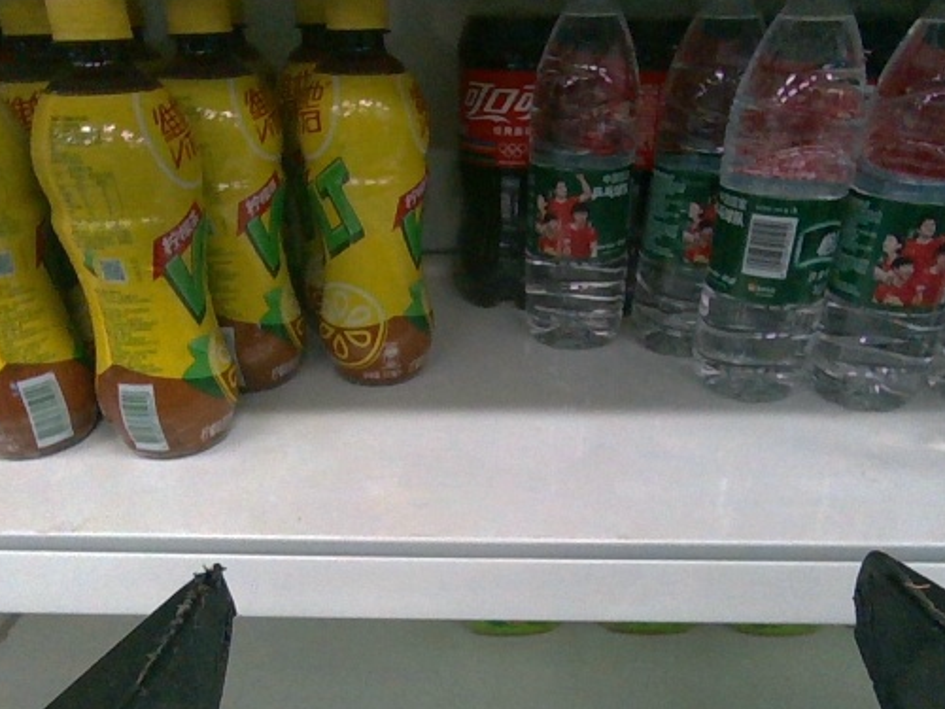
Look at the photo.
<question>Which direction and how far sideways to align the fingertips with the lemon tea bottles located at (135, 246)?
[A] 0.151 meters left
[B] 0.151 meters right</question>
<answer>A</answer>
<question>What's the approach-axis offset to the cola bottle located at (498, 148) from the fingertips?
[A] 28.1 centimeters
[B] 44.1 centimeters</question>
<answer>B</answer>
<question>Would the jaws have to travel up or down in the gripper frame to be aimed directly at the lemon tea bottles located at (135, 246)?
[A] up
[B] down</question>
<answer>B</answer>
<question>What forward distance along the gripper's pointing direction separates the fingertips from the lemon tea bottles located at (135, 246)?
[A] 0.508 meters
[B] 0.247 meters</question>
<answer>B</answer>
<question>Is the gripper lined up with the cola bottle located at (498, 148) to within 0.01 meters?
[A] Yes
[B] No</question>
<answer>B</answer>
